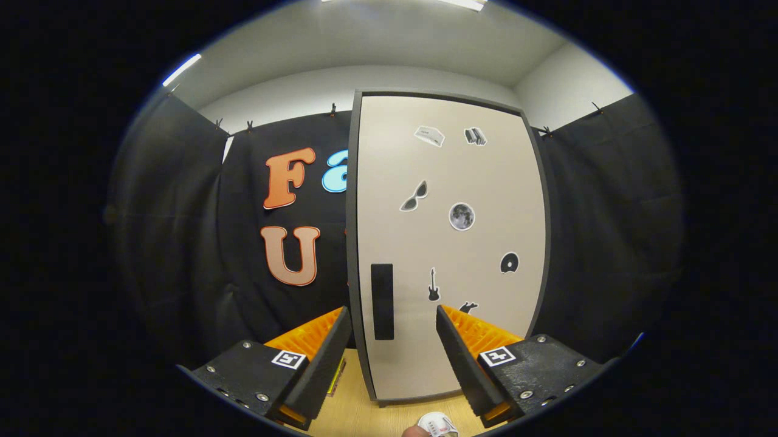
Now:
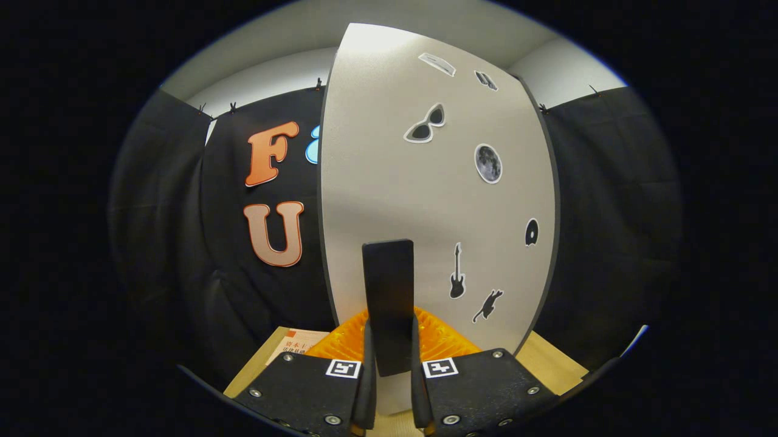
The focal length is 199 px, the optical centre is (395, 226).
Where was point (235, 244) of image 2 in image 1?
[251, 260]
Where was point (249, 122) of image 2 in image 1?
[266, 143]
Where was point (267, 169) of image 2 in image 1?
[285, 194]
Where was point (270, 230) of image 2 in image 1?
[286, 252]
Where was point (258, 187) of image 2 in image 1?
[275, 210]
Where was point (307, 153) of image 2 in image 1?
[323, 182]
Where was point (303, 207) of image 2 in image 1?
[320, 232]
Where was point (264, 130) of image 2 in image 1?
[282, 154]
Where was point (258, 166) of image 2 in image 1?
[276, 190]
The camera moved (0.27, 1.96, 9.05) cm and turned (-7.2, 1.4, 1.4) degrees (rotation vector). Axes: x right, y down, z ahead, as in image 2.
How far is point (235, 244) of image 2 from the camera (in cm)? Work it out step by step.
Match in image 1: (251, 260)
Lens distortion: too large to triangulate
Depth by eye: about 64.6 cm
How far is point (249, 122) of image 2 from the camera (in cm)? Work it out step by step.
Match in image 1: (266, 143)
Lens distortion: too large to triangulate
Depth by eye: about 62.6 cm
